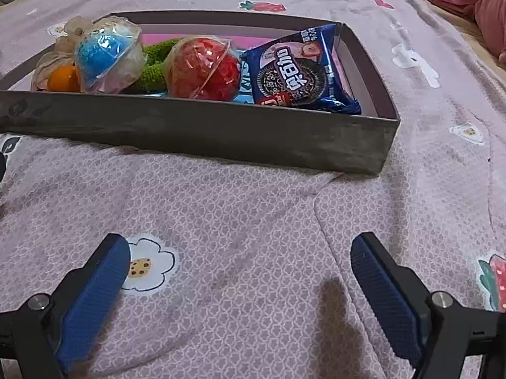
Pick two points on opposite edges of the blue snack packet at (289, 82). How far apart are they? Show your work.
Real span ≈ 5.1 cm
Opposite edges: (252, 93), (337, 70)
Apparent span = √((337 - 252)² + (93 - 70)²) = 88 px
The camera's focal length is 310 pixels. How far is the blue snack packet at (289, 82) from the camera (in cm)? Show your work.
Depth = focal length × real span / apparent span = 310 × 5.1 / 88 = 18.0 cm
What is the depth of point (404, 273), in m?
0.08
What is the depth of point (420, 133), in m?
0.22
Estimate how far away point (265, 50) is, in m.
0.19
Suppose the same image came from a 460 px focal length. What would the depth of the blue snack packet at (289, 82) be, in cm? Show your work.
Depth = focal length × real span / apparent span = 460 × 5.1 / 88 = 26.7 cm
